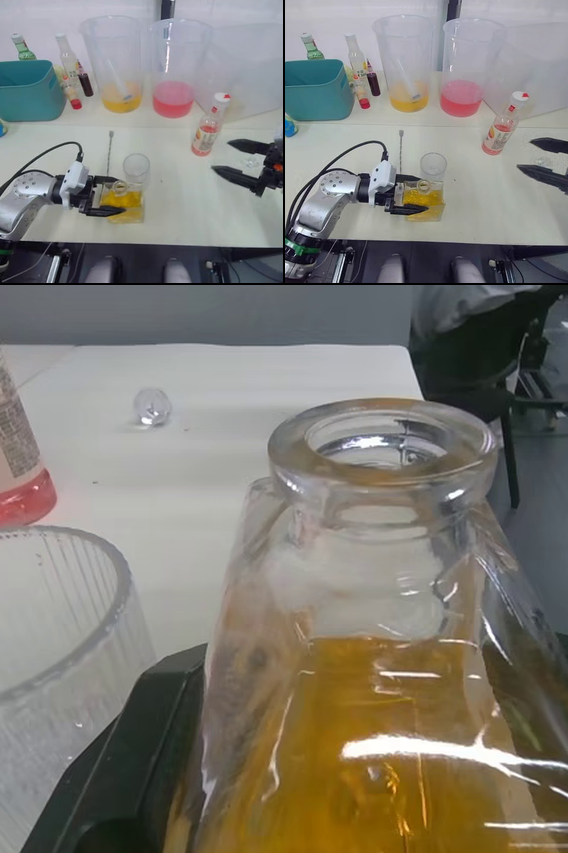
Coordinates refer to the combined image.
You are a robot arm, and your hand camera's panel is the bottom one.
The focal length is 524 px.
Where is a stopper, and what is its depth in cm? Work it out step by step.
Pixel: (149, 408)
Endpoints: (134, 407), (171, 407)
Apparent size = 171 - 134 = 37 px
Real size: about 3.1 cm
Distance = focal length * real size / apparent size = 524 * 3.1 / 37 = 43.9 cm
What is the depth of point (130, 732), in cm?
6.4
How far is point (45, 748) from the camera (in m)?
0.116
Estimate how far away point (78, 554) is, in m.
0.152
